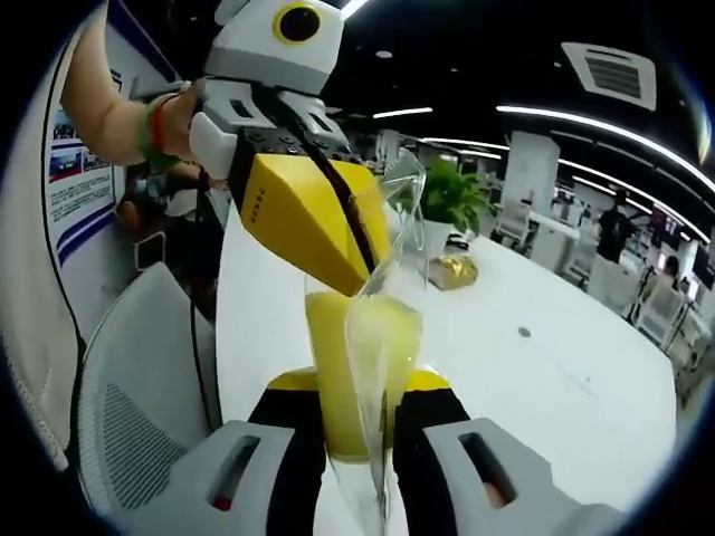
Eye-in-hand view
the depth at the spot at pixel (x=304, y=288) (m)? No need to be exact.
Approx. 0.54 m.
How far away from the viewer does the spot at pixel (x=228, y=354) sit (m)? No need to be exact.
Approx. 0.33 m.
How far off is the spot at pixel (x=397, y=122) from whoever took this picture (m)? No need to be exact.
Approx. 4.83 m.
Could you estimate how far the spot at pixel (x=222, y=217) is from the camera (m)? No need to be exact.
Approx. 1.00 m.
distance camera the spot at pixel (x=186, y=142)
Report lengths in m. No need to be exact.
Approx. 0.12 m.
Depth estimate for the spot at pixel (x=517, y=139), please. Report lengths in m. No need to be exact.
Approx. 3.73 m.
